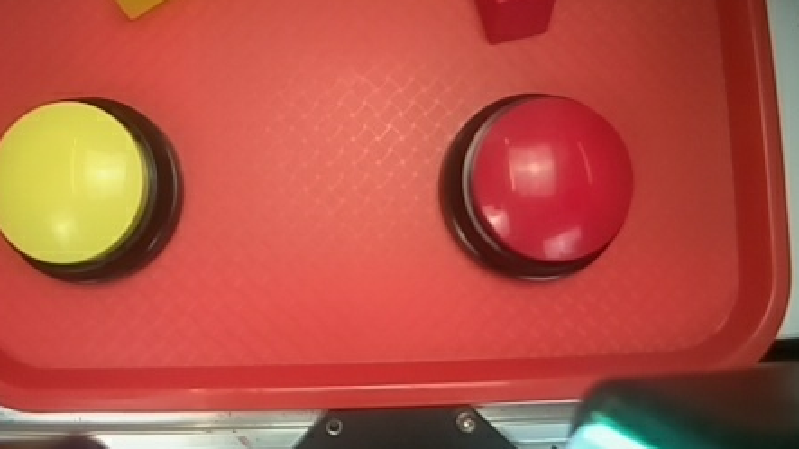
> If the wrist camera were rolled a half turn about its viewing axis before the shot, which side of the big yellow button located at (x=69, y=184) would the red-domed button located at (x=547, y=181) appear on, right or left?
Left.
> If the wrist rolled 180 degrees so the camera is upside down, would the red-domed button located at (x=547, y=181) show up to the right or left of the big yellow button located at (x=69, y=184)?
Left.
